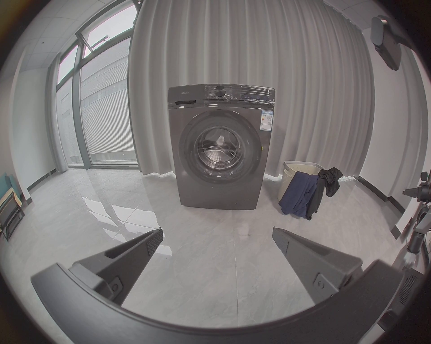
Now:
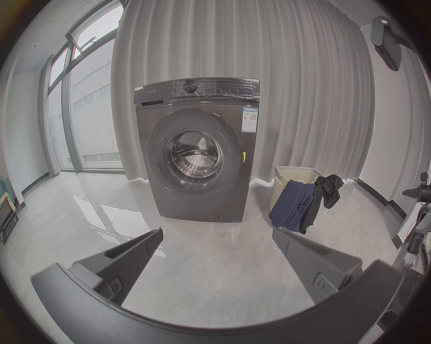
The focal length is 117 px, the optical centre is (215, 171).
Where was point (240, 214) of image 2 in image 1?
[255, 202]
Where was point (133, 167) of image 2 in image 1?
[149, 162]
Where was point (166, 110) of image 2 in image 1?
[197, 109]
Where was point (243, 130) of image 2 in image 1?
[261, 128]
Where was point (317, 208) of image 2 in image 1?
[321, 197]
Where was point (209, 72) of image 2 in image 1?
[225, 76]
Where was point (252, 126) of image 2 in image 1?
[268, 126]
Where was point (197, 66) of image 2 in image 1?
[214, 70]
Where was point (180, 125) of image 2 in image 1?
[210, 123]
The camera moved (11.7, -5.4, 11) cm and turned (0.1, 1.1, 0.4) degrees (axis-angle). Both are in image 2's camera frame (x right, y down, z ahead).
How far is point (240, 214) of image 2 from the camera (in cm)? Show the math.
In image 1: (255, 202)
Lens distortion: small
Corrected for the turn = (255, 202) rotated by (-0.1, -1.1, -0.4) degrees = (253, 202)
Parallax in x = 253 - 240 = 13 px
Pixels from centre = 253 - 215 = 38 px
Depth = (focal length * move right - pixels from centre * move ahead) / parallax = (117 * 11.7 - 38 * 11) / 13 = (1368.9 - 418) / 13 = 950.9 / 13 = 73.1 cm
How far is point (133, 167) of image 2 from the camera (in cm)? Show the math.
In image 1: (149, 162)
Lens distortion: too large to triangulate
Estimated depth ~ 121.2 cm
